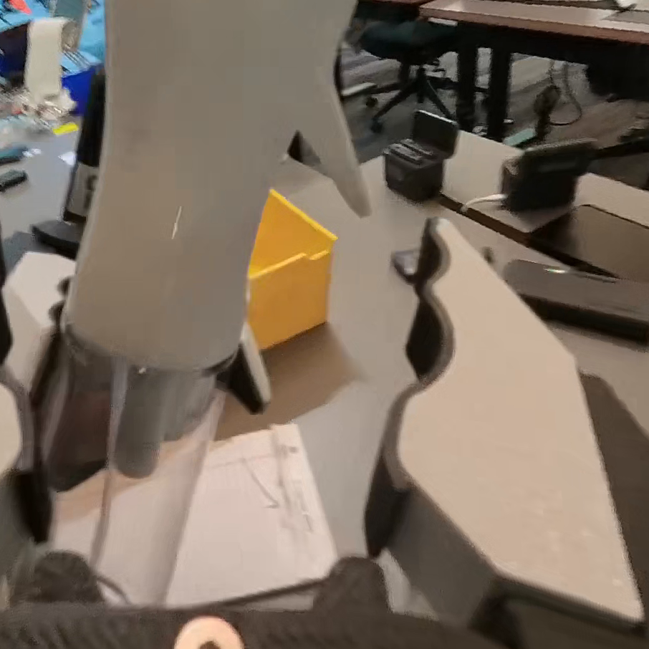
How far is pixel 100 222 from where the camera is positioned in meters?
0.138

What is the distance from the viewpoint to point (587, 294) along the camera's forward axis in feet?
1.908

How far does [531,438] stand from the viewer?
3.29 inches

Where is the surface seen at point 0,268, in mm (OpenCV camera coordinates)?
(-70, -12, 112)

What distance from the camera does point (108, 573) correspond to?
0.197 metres

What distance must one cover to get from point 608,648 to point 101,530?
0.170 metres

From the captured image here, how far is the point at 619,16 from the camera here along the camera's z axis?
1.832 metres

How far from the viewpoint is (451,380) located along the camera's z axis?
0.090m

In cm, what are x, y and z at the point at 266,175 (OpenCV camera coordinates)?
(-1.6, -3.8, 14.0)

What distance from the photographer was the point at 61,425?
17.5 cm

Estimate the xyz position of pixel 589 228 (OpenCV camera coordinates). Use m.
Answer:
(0.278, -0.113, 0.697)

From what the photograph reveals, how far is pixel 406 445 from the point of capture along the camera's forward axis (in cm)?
8.0

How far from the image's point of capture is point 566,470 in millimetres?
80
